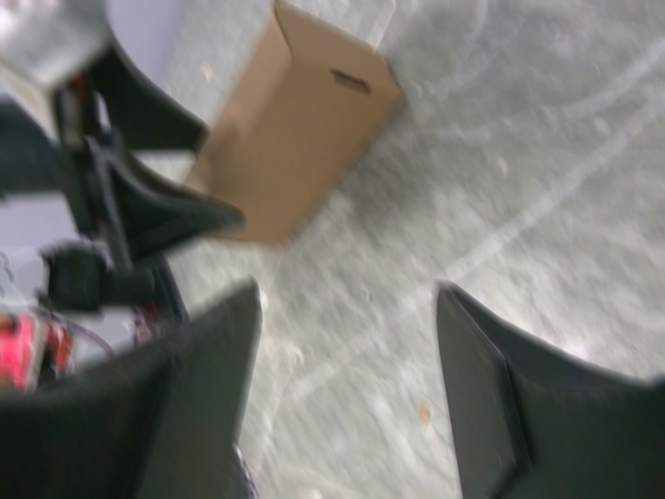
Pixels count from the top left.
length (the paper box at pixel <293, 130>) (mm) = 186
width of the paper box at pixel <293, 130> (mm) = 98
